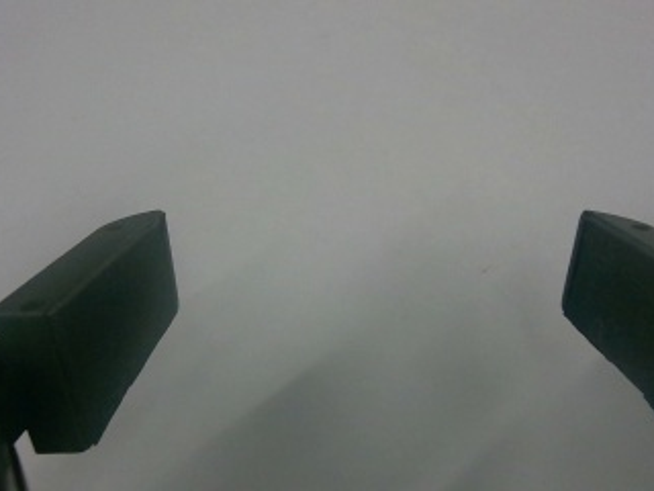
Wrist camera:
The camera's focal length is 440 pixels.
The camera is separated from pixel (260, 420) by 113 millimeters.
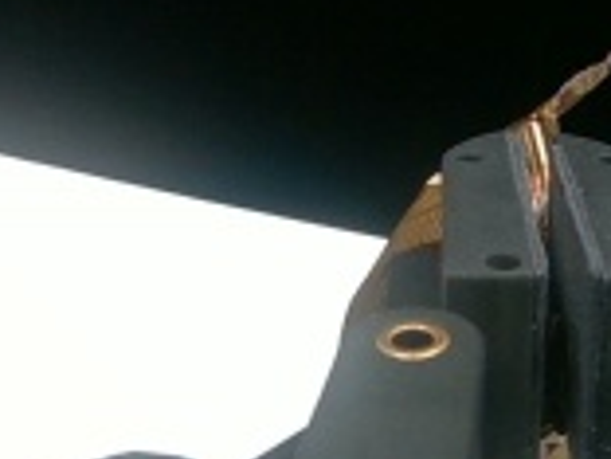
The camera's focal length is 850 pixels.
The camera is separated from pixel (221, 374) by 342 millimeters.
